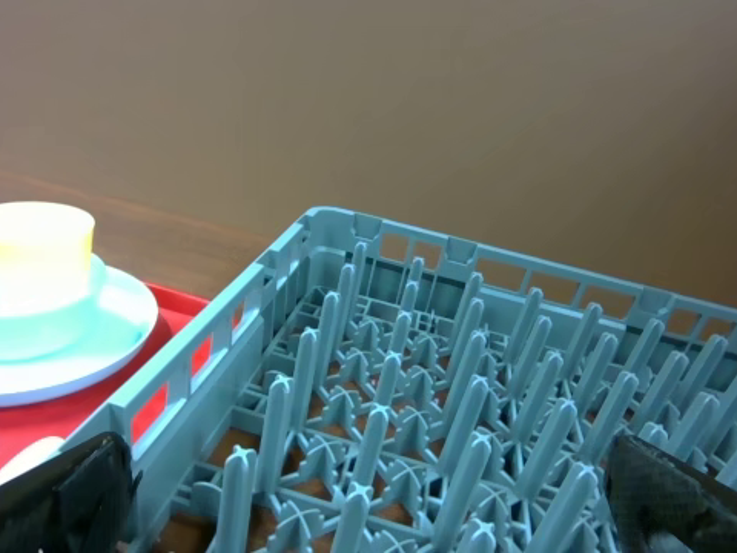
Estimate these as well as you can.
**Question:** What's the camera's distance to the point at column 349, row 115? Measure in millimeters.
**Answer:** 561 mm.

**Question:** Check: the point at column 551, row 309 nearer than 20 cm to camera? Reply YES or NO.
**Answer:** NO.

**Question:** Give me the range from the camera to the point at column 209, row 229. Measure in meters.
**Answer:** 0.628 m.

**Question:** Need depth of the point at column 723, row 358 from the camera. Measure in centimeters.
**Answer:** 44.1 cm.

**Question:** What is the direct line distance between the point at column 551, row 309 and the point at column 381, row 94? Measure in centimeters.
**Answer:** 29.1 cm.

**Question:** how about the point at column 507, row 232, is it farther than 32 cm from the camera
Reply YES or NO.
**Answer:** YES.

